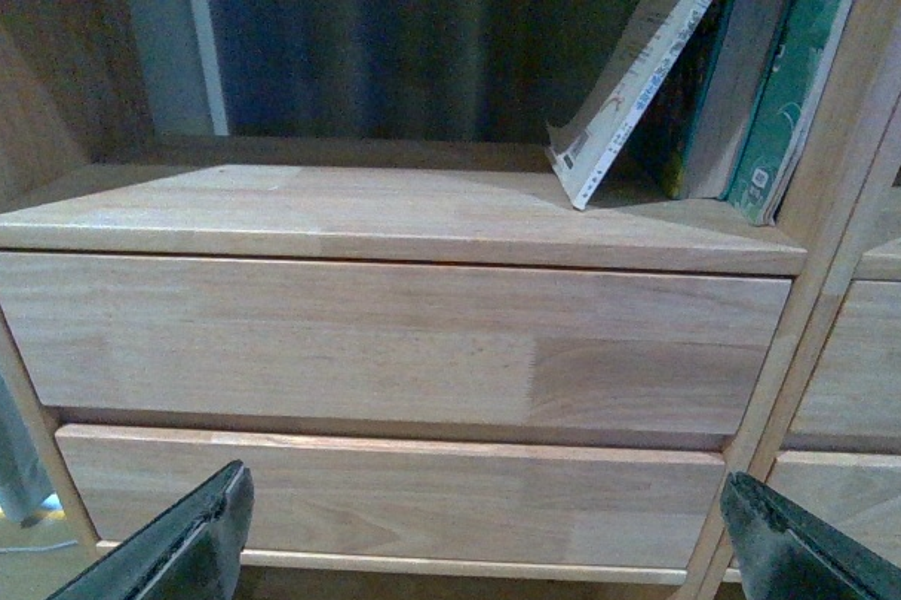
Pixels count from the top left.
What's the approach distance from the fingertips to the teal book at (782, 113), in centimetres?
35.1

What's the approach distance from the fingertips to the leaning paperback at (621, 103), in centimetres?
39.0

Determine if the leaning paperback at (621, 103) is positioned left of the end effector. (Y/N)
N

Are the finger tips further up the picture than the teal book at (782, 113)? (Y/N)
N

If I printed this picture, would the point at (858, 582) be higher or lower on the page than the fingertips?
lower

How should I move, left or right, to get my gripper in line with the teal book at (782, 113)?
right

